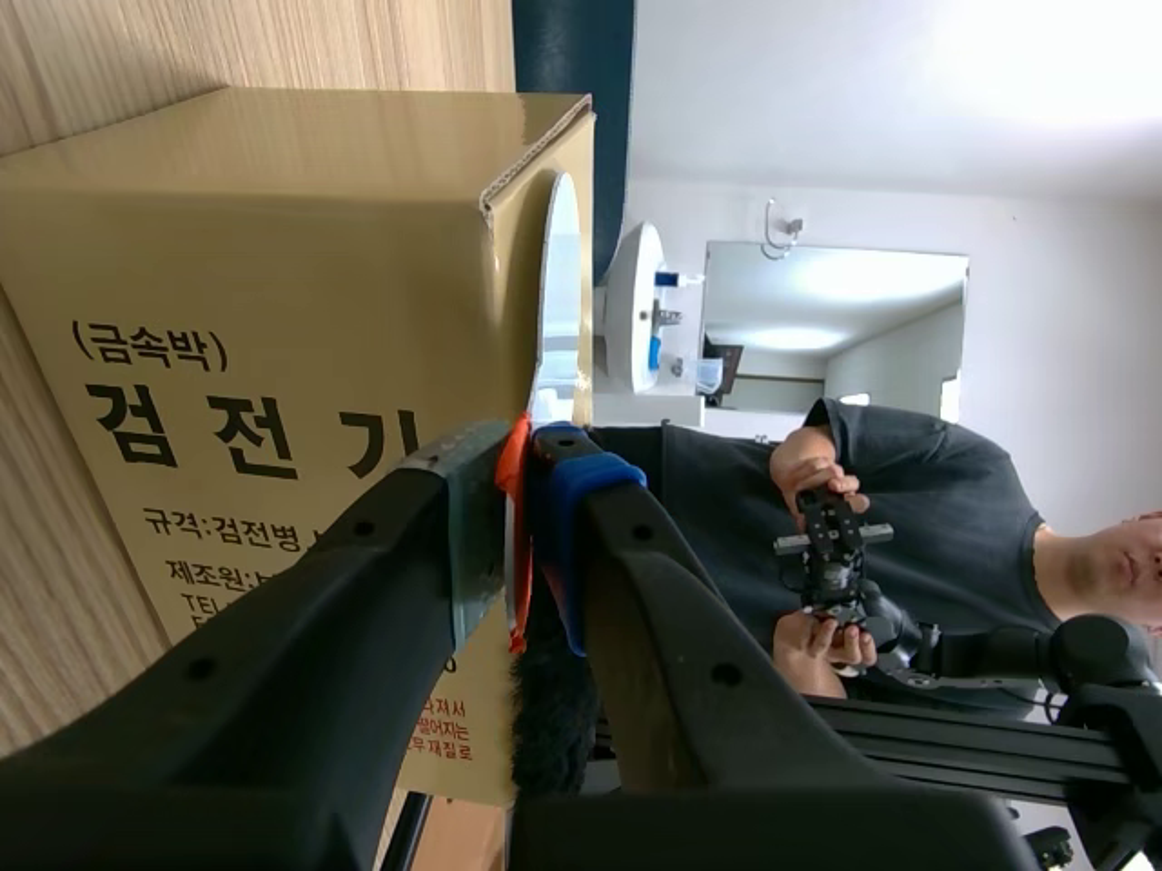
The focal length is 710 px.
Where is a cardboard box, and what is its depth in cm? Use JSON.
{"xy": [275, 236], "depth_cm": 11.9}
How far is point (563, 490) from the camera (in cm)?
9.0
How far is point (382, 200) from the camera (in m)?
0.113
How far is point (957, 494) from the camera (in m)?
0.966
